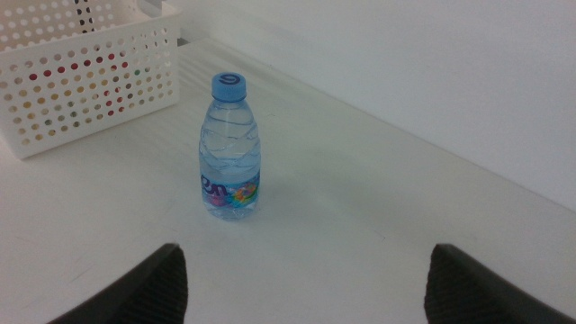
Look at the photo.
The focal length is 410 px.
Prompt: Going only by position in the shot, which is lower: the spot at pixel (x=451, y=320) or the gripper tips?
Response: the spot at pixel (x=451, y=320)

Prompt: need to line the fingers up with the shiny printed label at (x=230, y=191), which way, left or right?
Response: left

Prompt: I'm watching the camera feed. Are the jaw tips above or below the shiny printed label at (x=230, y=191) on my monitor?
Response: below

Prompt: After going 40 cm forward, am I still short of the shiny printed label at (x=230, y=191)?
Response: no

